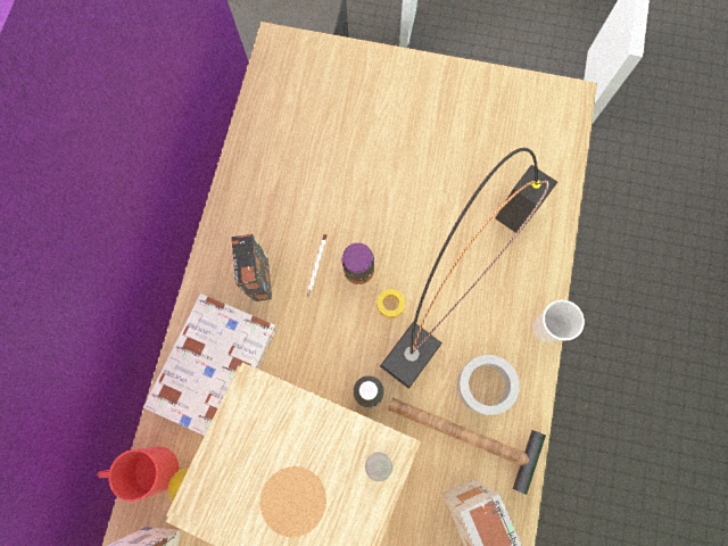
Measure the cup located at (559, 322) to the jar located at (358, 263), straight line.
401 mm or so.
Q: distance between the point at (424, 371) and the bottle located at (369, 391)?
The distance is about 160 mm.
What distance separates the jar located at (358, 263) from the camera?
It's about 1038 mm away.
Give the depth of the bottle located at (369, 391) relative to the camera.
It's about 970 mm away.
